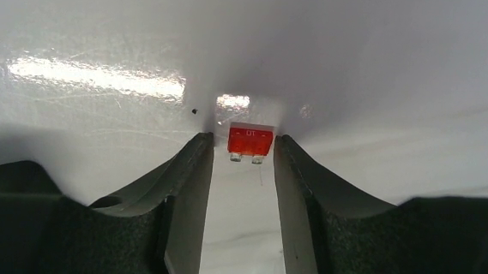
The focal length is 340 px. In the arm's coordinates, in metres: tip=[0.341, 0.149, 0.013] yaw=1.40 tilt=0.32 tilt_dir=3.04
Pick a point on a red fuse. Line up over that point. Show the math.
Red fuse: pixel (250, 139)
Spot straight below the gripper: (236, 140)
Gap right in the picture ≈ 0.006 m
Gap up in the picture ≈ 0.003 m
Picture right, in the arm's axes = (cos(yaw), sin(yaw)) = (cos(1.40), sin(1.40)) = (0.170, 0.985)
Picture up, in the arm's axes = (-sin(yaw), cos(yaw)) = (-0.985, 0.170)
Move = gap right · picture right + gap up · picture up = 0.006 · (0.170, 0.985) + 0.003 · (-0.985, 0.170) = (-0.002, 0.006) m
Target = tip + move = (0.341, 0.149) + (-0.002, 0.006) = (0.339, 0.155) m
Length of the move = √((-0.002)² + 0.006²) = 0.006 m
Lined up before the move (within 0.02 m)? 0.006 < 0.02, so yes
